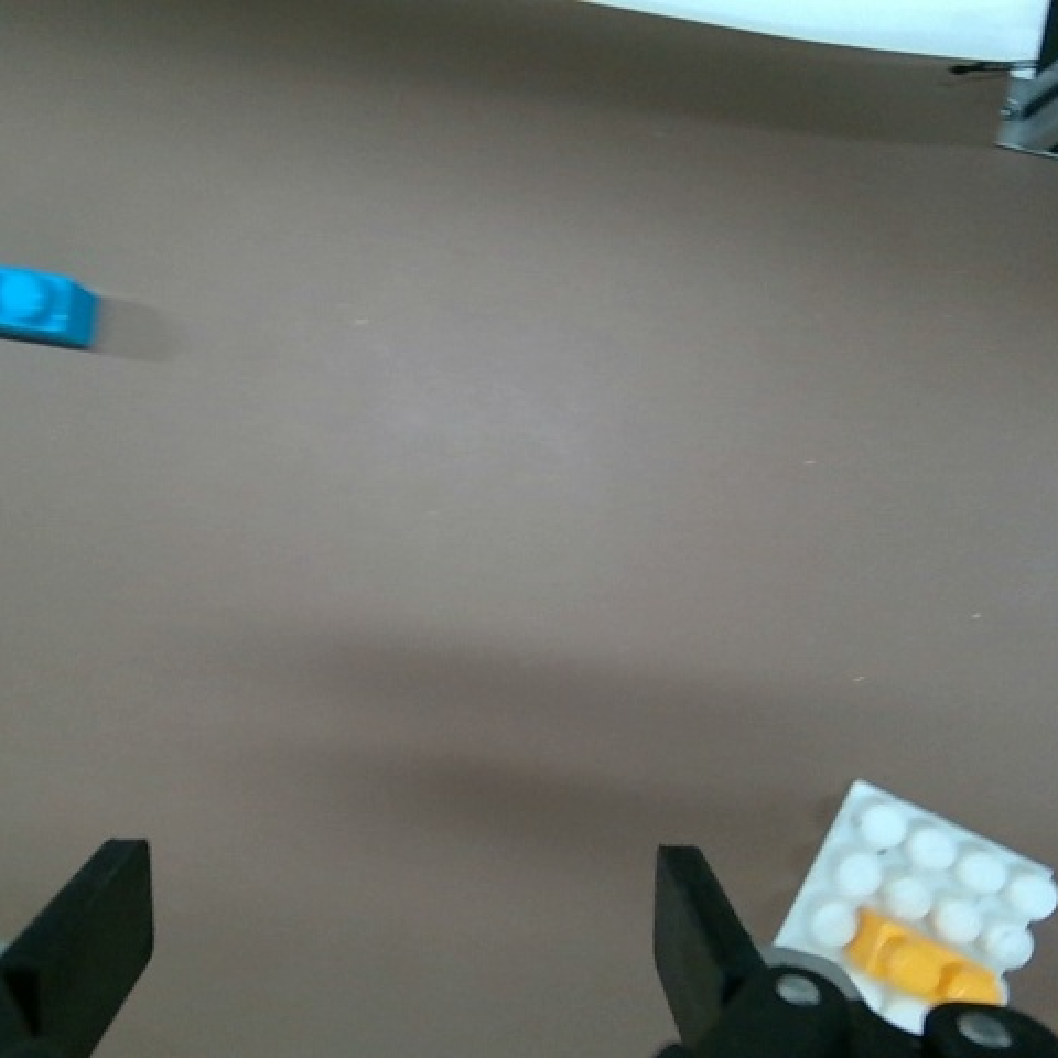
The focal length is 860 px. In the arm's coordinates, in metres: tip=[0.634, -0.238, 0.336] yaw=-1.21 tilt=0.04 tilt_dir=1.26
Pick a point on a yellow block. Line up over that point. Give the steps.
Yellow block: at (918, 953)
Where the gripper would land: (462, 607)
Offset right in the picture ≈ 0.250 m
Offset up in the picture ≈ -0.188 m
Picture right, in the arm's axes = (cos(yaw), sin(yaw)) = (cos(-1.21), sin(-1.21)) = (0.353, -0.936)
Picture up, in the arm's axes = (-sin(yaw), cos(yaw)) = (0.936, 0.353)
Move = offset right × picture right + offset up × picture up = 0.250 × (0.353, -0.936) + (-0.188) × (0.936, 0.353) = (-0.088, -0.300) m
New position = tip + move = (0.634, -0.238) + (-0.088, -0.300) = (0.546, -0.538) m
Length of the move = √((-0.088)² + (-0.300)²) = 0.313 m
Lined up to begin with (within 0.02 m)? 0.313 ≥ 0.02, so no
